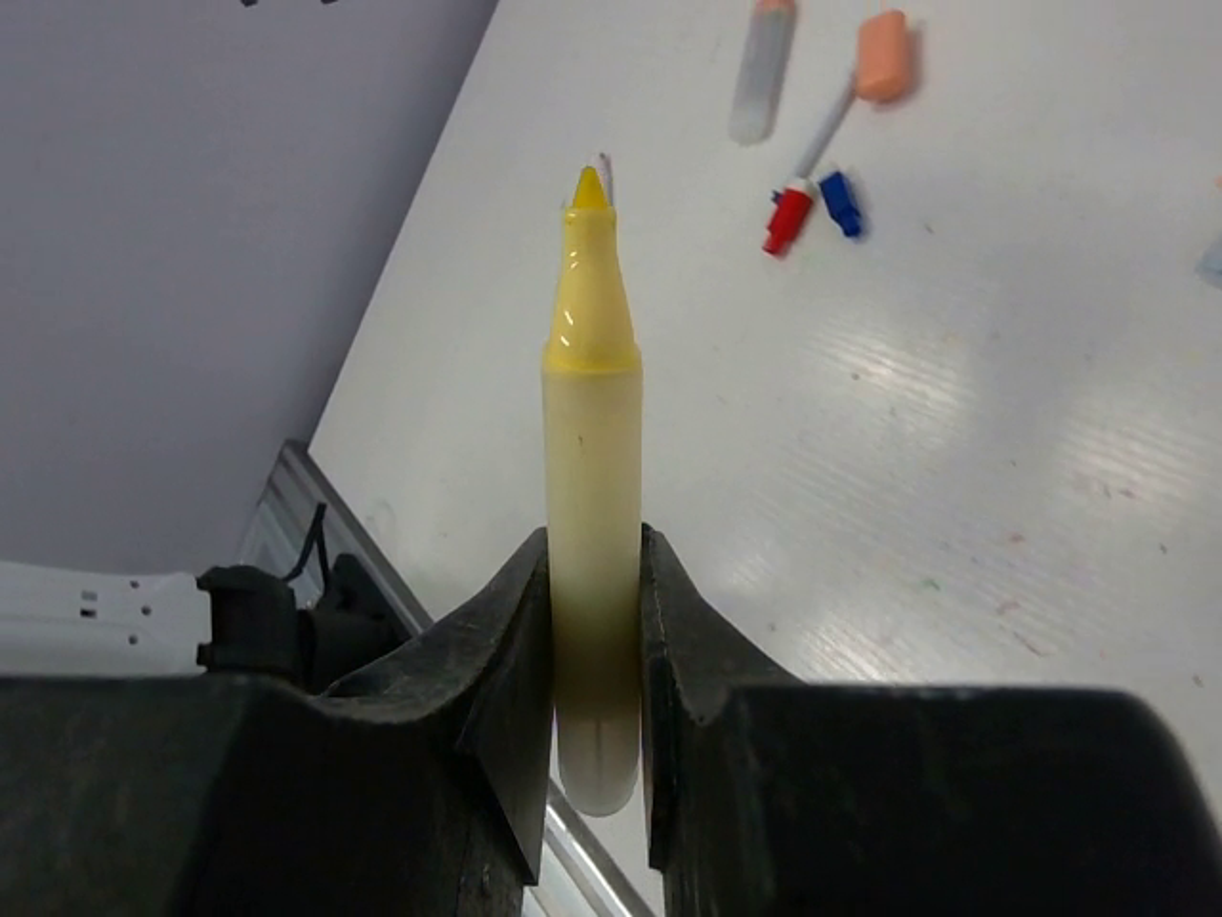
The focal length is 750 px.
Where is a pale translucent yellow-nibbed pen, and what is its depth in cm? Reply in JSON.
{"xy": [592, 358], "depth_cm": 10.0}
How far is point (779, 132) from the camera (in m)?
0.420
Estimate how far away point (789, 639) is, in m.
0.355
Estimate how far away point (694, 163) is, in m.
0.460
